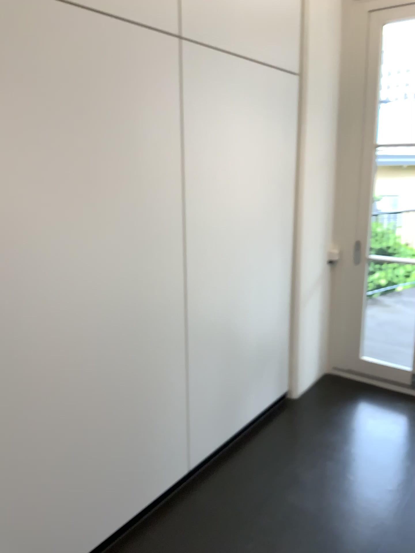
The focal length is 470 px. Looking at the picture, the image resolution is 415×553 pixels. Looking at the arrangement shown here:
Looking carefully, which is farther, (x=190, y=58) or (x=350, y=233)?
(x=350, y=233)

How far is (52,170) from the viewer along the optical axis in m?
1.56

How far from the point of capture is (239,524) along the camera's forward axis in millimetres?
2141

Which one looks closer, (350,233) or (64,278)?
(64,278)

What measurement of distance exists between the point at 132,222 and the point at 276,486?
154 cm

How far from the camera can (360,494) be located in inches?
91.3

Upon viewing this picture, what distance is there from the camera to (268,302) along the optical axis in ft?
9.61

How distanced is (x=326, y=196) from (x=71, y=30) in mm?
2271

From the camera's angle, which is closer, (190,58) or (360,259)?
(190,58)

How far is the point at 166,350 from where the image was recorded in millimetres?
2182

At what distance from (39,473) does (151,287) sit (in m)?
0.83

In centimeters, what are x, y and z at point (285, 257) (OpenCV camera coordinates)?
(51, -9, 304)

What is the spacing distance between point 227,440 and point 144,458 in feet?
2.45

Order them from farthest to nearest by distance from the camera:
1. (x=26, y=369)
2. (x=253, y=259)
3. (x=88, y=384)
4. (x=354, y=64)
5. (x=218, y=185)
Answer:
(x=354, y=64) → (x=253, y=259) → (x=218, y=185) → (x=88, y=384) → (x=26, y=369)

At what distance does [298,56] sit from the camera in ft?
9.24

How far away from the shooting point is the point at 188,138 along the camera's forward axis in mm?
2109

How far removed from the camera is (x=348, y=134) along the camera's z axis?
10.8 ft

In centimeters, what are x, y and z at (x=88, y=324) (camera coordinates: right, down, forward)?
(-45, 20, 177)

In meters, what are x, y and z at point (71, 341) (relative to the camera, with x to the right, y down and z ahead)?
(-0.50, 0.26, 1.72)

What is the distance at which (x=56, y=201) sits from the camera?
1.59 meters

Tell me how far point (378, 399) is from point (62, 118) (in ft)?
9.22

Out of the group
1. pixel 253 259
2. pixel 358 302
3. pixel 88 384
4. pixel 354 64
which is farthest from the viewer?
pixel 358 302

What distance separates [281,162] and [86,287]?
62.7 inches
